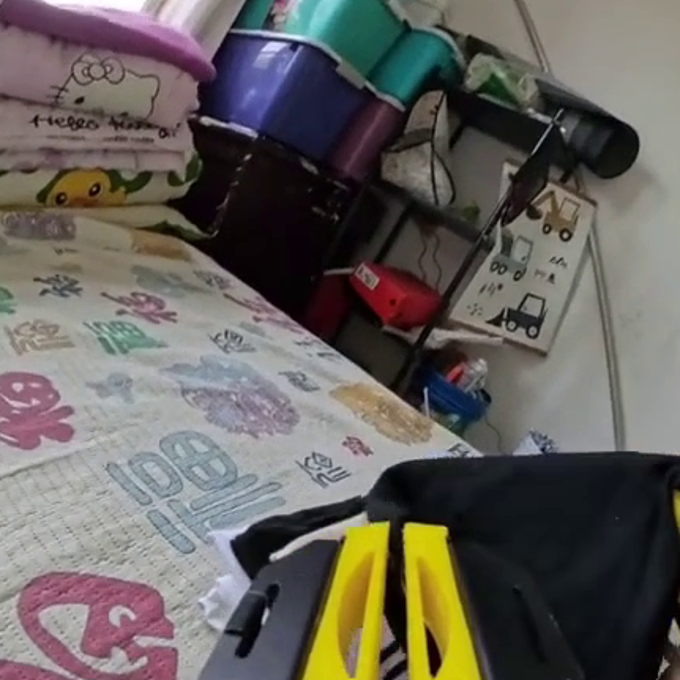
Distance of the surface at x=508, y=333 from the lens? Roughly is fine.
Approximately 175 cm.
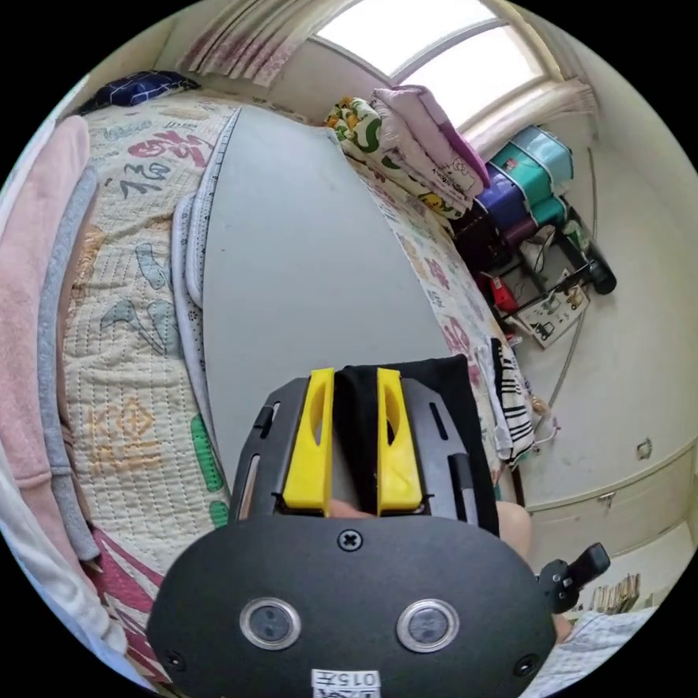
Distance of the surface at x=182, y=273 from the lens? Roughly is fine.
Approximately 19 cm.
